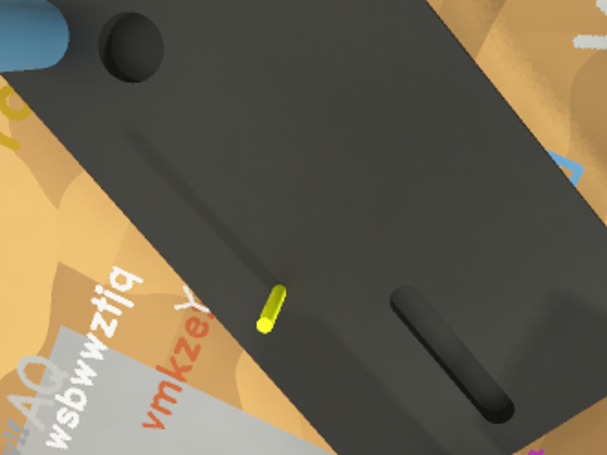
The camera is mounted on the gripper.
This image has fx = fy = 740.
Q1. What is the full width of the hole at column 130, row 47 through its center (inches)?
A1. 0.8 inches

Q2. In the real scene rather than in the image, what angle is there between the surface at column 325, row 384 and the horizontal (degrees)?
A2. 0 degrees

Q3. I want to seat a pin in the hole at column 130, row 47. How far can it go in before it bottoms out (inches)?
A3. 0.4 inches

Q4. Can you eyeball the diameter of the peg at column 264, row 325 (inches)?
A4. 0.2 inches

